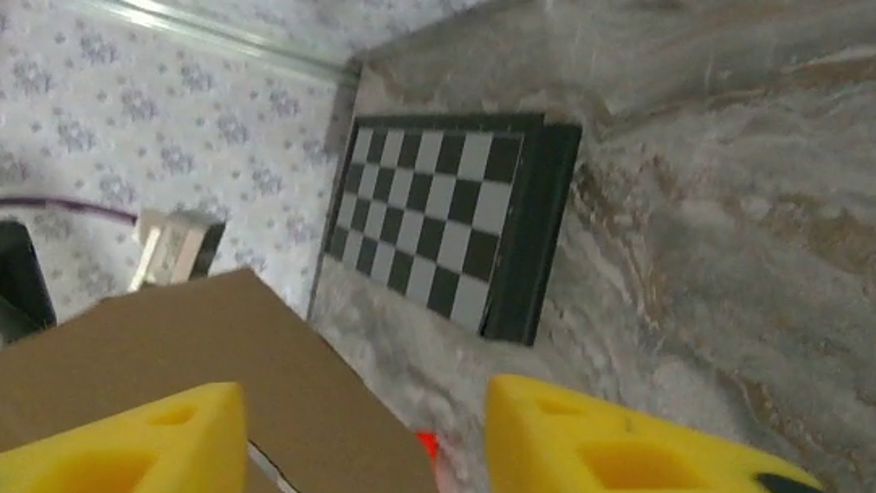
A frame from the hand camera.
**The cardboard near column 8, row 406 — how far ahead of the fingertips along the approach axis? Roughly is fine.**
2 centimetres

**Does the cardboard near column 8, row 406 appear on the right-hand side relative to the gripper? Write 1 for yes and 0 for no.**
0

